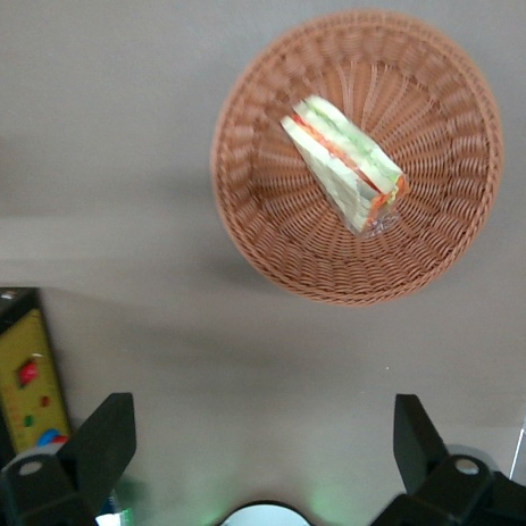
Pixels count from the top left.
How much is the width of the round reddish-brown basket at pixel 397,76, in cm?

29.1

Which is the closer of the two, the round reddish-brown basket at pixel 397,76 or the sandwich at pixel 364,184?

sandwich

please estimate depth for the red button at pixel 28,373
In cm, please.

51.5

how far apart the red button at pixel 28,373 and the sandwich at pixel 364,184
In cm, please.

44.4

